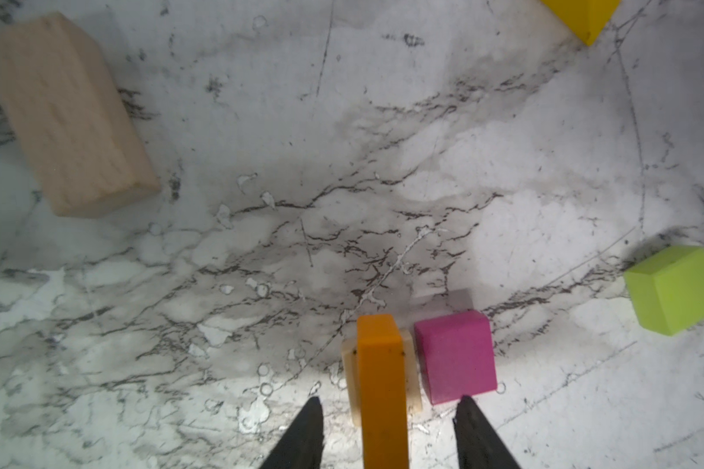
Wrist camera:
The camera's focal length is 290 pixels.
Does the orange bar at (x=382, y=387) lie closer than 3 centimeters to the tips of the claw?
yes

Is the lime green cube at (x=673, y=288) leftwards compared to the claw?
no

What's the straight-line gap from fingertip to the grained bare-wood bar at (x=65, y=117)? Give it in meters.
0.144 meters

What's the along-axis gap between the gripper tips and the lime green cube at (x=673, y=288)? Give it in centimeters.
4.7 centimeters

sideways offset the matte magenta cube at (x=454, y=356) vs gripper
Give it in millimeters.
right 29 millimeters

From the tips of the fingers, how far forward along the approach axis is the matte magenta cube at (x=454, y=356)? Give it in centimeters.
2.6 centimeters

